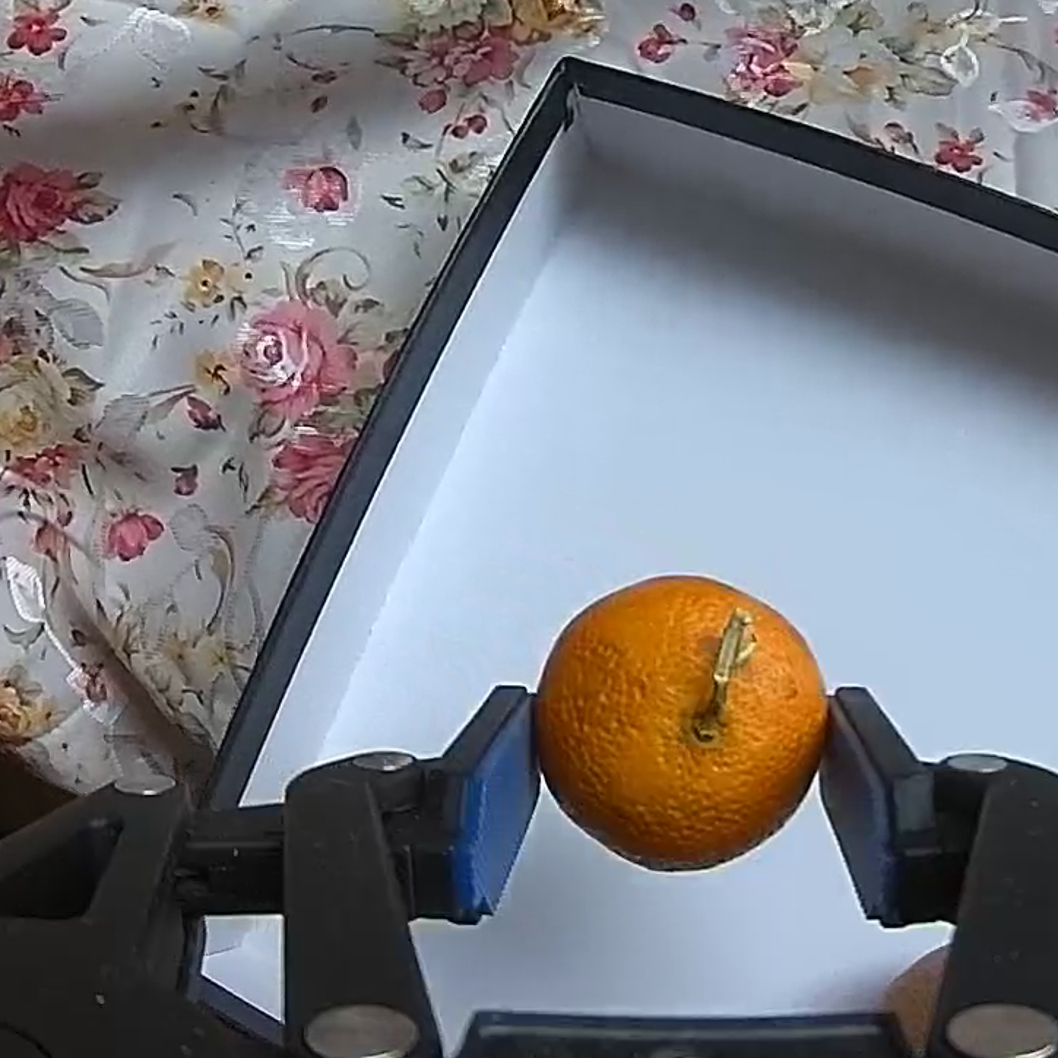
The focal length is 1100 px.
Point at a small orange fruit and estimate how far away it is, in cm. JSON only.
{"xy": [680, 696], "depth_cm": 13.0}
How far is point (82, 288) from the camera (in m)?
0.23
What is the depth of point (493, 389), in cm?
24.8
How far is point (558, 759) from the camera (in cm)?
13.3
